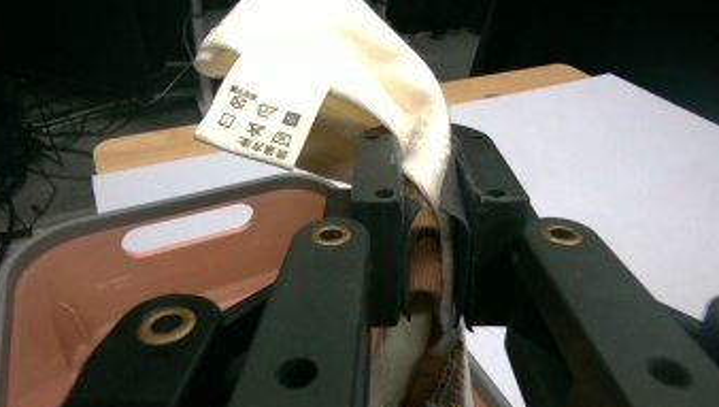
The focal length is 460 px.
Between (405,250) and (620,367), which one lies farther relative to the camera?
(405,250)

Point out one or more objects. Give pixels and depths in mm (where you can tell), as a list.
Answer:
- cloth (341, 33): 111 mm
- white care tag (260, 120)

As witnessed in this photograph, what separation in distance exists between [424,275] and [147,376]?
0.052m

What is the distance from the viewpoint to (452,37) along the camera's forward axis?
8.787 feet

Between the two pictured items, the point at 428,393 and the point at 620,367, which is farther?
the point at 428,393

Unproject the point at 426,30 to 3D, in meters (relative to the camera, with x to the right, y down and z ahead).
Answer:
(0.381, -0.975, 2.544)

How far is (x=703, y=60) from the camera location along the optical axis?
3.258ft

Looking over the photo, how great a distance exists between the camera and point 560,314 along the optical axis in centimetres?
6.1

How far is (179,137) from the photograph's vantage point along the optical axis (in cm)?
55.2

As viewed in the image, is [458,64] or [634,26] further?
[458,64]

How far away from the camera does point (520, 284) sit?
7.9cm

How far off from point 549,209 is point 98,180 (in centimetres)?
44.3

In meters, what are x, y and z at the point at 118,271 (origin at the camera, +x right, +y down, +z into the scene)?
(-0.156, 0.044, 0.309)

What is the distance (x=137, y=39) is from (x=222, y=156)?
1406 millimetres

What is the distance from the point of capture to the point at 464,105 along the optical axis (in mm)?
638

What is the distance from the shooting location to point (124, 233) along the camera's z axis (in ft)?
0.973

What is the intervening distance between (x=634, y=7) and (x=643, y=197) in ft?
2.886

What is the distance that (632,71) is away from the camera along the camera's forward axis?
3.760 feet
